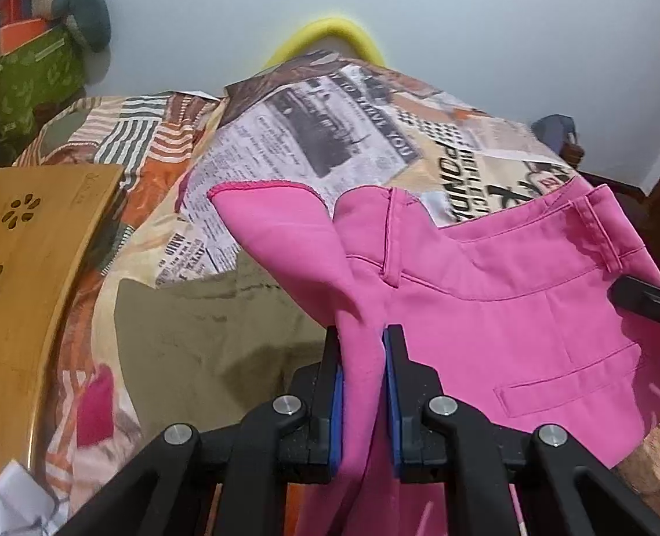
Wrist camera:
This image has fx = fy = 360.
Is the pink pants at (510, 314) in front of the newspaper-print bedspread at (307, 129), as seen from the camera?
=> Yes.
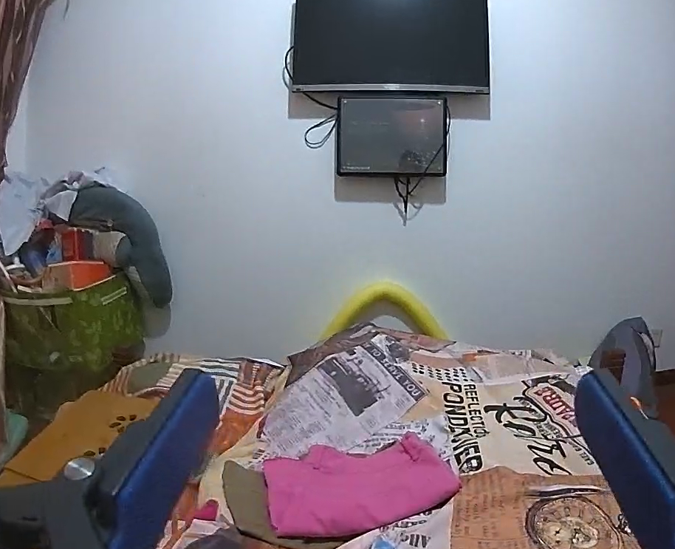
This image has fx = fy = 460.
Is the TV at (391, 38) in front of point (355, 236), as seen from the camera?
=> Yes.
